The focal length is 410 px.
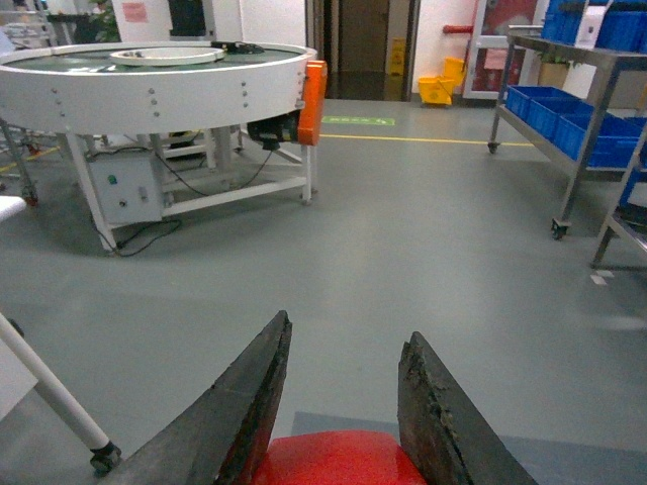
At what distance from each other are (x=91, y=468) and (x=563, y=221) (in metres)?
2.20

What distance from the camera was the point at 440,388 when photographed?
76 millimetres

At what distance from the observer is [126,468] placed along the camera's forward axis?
6.0 cm

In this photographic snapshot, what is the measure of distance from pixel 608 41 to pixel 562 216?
38.41 inches

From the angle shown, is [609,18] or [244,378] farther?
[609,18]

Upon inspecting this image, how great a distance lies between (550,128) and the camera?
2.30 m

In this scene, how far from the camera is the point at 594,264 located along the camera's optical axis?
1882 millimetres

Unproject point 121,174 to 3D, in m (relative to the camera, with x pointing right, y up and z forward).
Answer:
(-0.904, 0.356, 1.775)

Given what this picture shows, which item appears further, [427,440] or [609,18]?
[609,18]

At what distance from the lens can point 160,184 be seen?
6.357 ft

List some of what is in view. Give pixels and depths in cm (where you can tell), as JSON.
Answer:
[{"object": "red block", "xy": [334, 460], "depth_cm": 7.3}, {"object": "shelf", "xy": [566, 49]}]

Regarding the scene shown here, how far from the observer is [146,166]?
178.4cm

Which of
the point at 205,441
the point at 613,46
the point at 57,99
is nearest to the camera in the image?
the point at 205,441

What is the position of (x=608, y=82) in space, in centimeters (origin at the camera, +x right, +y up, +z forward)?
(119.1, 74.0, 171.4)

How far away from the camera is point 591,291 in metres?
1.73

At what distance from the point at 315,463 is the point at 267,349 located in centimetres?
2.3

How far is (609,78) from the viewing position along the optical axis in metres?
1.71

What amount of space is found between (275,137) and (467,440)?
2.17m
